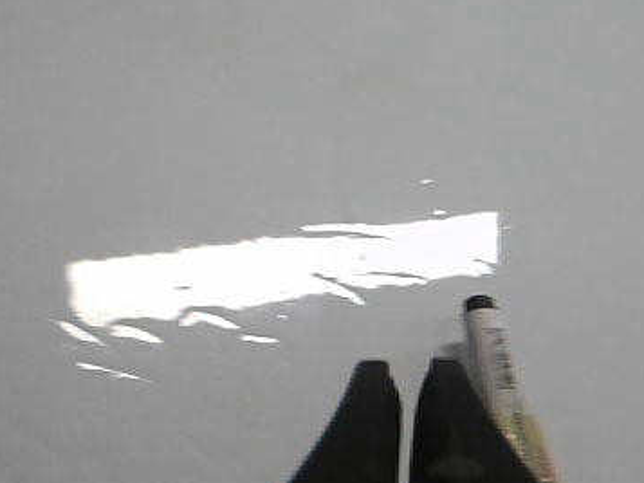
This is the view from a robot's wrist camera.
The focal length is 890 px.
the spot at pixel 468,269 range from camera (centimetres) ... 36.6
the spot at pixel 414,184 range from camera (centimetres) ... 38.1
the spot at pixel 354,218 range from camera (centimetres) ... 36.4
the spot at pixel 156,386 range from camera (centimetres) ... 31.2
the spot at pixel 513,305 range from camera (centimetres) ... 36.2
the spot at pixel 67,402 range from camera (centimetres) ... 30.3
